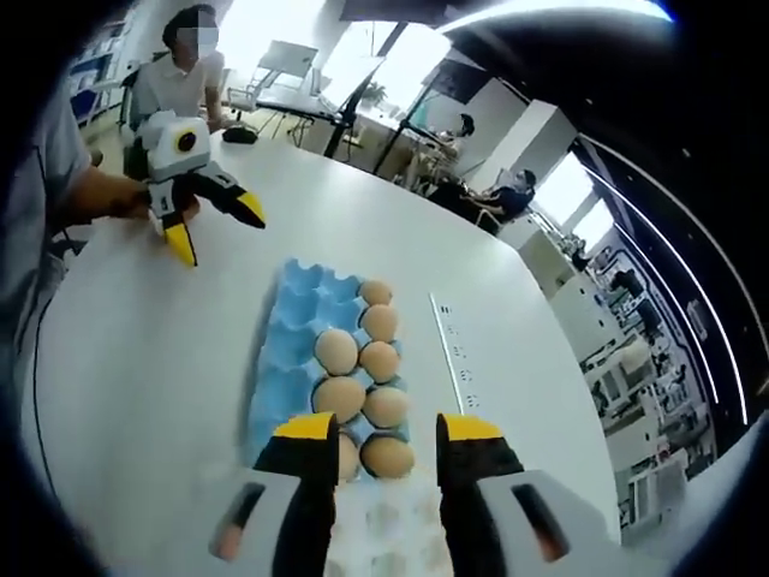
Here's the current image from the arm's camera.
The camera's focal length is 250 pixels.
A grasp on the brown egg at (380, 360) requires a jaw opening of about 1.6in.
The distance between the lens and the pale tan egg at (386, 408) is 8.4in.
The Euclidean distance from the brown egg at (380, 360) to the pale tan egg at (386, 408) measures 1.9in.
